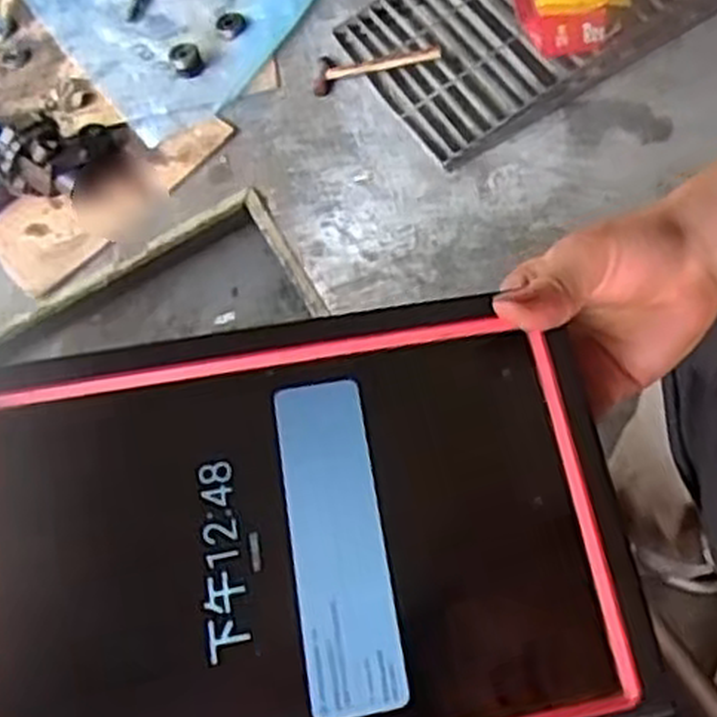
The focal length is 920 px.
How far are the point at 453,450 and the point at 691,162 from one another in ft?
3.67

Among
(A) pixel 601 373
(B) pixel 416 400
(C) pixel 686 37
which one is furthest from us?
(C) pixel 686 37

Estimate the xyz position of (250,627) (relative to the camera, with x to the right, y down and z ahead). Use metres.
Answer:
(-0.039, 0.100, 0.361)

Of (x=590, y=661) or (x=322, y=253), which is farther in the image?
(x=322, y=253)

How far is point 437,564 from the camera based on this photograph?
24.87 inches

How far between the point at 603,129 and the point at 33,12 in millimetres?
1067

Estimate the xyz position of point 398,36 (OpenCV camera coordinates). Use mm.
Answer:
(76, -593, 1656)

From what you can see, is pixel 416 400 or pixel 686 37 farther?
pixel 686 37

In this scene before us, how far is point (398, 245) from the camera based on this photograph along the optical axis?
62.30 inches

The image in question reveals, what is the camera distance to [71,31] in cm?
171.3

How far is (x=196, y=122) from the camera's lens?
5.509 feet

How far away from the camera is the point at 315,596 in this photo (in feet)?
1.19

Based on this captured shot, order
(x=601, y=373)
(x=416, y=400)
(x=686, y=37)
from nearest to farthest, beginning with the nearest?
1. (x=601, y=373)
2. (x=416, y=400)
3. (x=686, y=37)

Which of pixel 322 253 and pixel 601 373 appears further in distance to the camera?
pixel 322 253

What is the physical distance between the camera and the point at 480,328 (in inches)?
16.04

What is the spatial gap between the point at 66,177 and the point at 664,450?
128.1cm

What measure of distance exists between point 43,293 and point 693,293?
54.82 inches

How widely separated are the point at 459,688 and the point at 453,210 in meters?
1.06

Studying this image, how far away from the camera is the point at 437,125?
1.60 meters

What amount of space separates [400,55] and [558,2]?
304mm

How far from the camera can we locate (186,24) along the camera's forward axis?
5.595ft

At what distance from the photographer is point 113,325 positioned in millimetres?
909

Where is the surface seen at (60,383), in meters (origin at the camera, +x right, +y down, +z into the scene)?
(-0.123, 0.009, 0.399)
